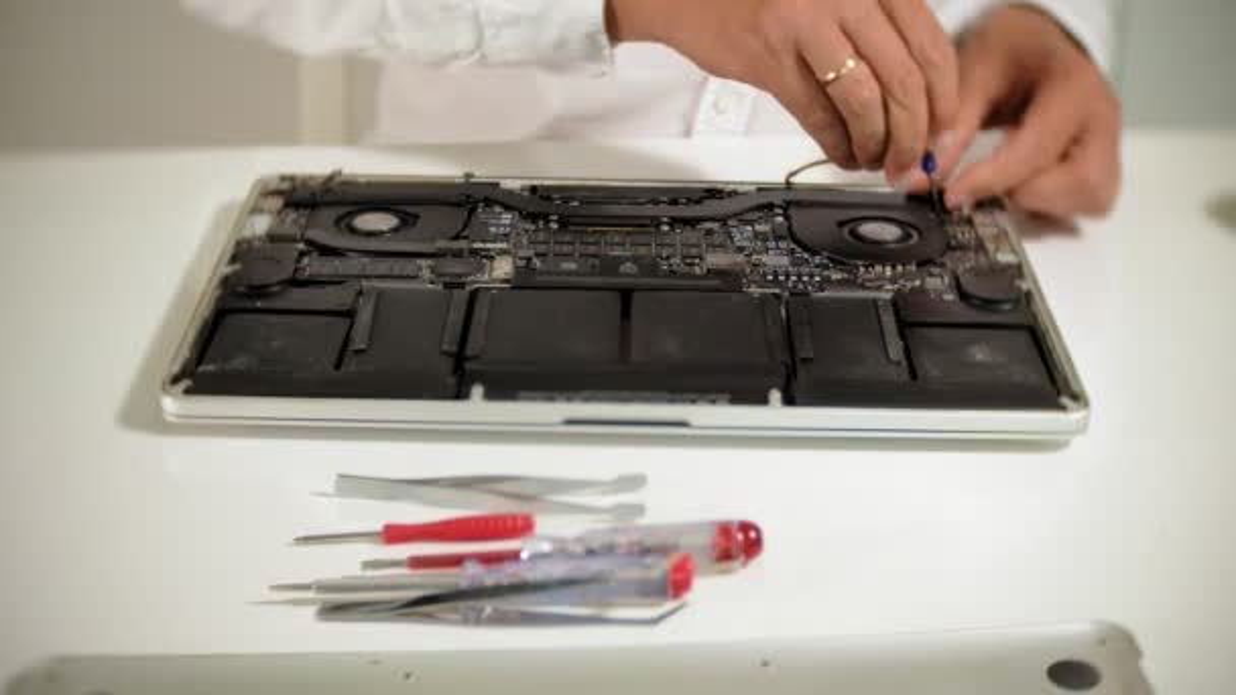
Input: I need to know: is the red handled screwdriver near <438, 531> nearer the camera than pixel <1216, 173> is?
[A] No
[B] Yes
Output: B
Input: Between pixel <1143, 196> and the metal tweezers near <499, 494>, which is at greater depth?
[A] the metal tweezers near <499, 494>
[B] pixel <1143, 196>
Output: B
Input: How far away from the viewer does the laptop near <627, 311> sit?
[A] 42.6 cm
[B] 76.8 cm
[C] 23.6 cm
Output: B
Input: Tell me the distance from the viewpoint to the repair tool near <623, 541>.
[A] 69.8 cm
[B] 206.9 cm
[C] 120.2 cm
[D] 356.3 cm
Output: A
Input: If you stretched a string from the laptop near <627, 311> straight to the metal tweezers near <499, 494>, how long would it be?
[A] 5.0 cm
[B] 9.6 cm
Output: B
Input: Camera-to-pixel <875, 15> range?
[A] 82.0 cm
[B] 42.5 cm
Output: A
Input: Camera-to-pixel <629, 273> range?
[A] 156.8 cm
[B] 78.9 cm
[C] 39.7 cm
Output: B
